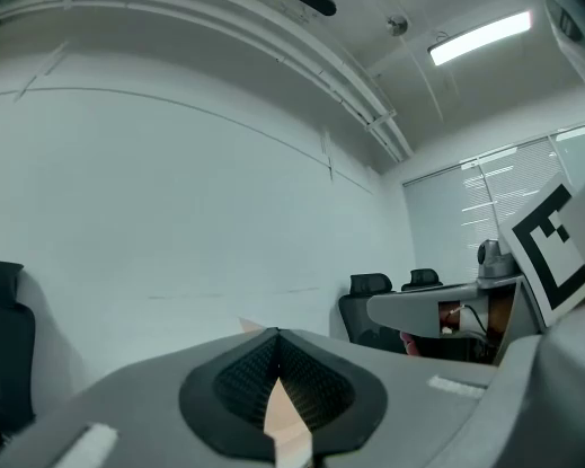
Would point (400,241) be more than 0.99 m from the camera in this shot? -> yes
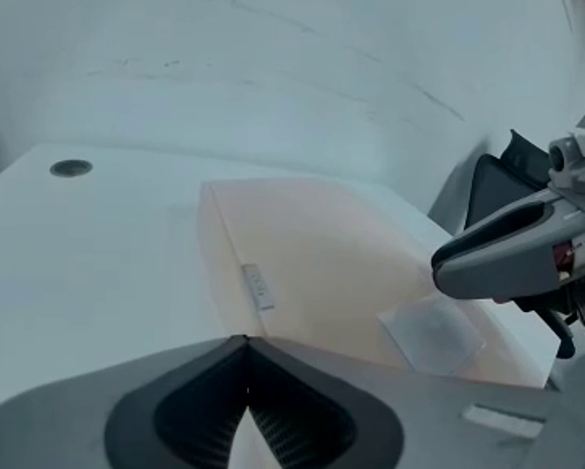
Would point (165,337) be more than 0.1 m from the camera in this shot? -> yes
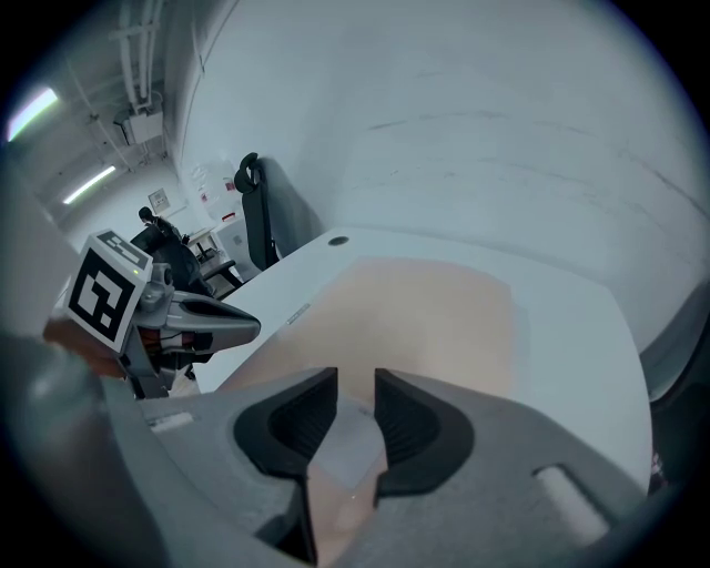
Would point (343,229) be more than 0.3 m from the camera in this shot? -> yes
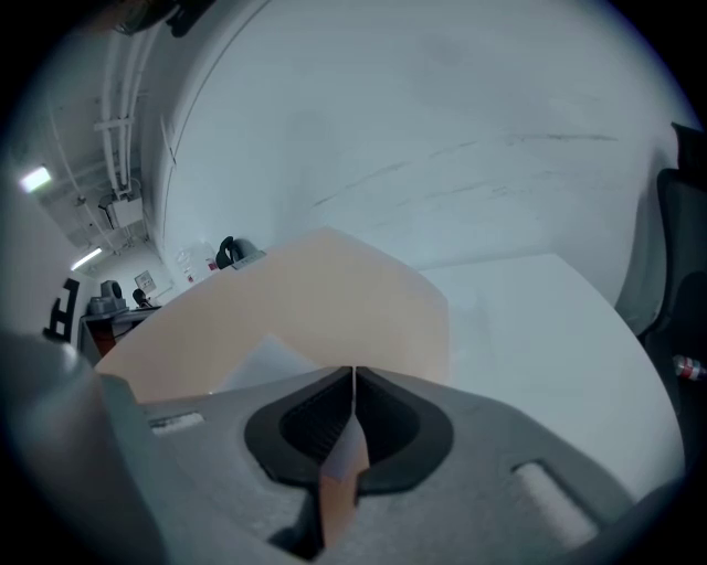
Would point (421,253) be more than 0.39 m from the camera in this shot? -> yes
